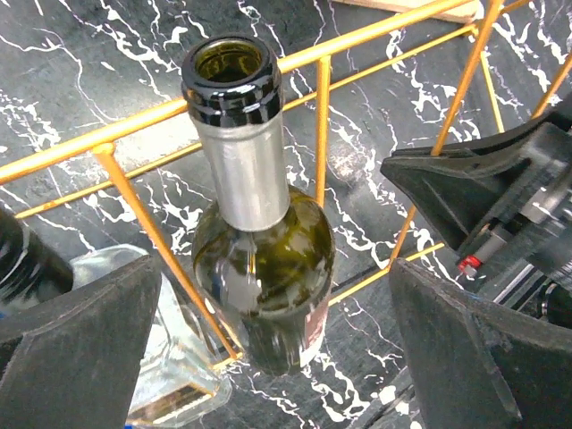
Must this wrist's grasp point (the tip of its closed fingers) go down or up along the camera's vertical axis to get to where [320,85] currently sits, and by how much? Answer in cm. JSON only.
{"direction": "up", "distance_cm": 6.9}

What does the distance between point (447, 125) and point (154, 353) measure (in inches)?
7.75

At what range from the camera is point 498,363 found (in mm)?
76

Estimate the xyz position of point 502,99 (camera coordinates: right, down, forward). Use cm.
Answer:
(23.1, -12.2, 41.3)

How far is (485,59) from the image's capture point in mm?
400

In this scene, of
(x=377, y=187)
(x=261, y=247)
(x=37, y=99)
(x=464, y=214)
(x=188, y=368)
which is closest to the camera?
(x=261, y=247)

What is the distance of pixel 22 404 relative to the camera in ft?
0.22

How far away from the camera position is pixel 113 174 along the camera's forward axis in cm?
13.2

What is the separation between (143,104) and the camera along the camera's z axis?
1.032ft

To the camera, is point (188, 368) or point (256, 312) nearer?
point (256, 312)

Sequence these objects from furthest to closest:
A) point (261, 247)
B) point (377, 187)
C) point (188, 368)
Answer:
point (377, 187) > point (188, 368) > point (261, 247)

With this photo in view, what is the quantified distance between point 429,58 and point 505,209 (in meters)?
0.24

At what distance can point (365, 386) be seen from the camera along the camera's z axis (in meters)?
0.41

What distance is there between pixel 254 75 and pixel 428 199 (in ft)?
0.61

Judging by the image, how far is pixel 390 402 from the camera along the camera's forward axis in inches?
16.62

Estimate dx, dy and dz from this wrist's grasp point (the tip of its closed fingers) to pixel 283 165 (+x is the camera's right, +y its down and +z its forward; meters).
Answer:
(0.004, -0.037, -0.010)

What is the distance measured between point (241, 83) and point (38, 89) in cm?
26.9

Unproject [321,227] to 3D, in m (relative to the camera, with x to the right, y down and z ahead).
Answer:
(0.017, 0.006, 0.190)

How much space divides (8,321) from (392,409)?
431 mm

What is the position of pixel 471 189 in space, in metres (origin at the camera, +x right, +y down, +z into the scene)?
(0.104, -0.014, 0.218)

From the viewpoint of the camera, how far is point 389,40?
36.9cm

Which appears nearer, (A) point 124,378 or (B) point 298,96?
(A) point 124,378

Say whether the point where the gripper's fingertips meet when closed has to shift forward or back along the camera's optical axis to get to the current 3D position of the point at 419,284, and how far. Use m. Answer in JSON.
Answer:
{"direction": "back", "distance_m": 0.032}

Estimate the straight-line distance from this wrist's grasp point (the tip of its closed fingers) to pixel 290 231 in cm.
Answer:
2.5

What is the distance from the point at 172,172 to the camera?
0.33 meters

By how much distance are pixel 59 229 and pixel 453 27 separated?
0.41 meters
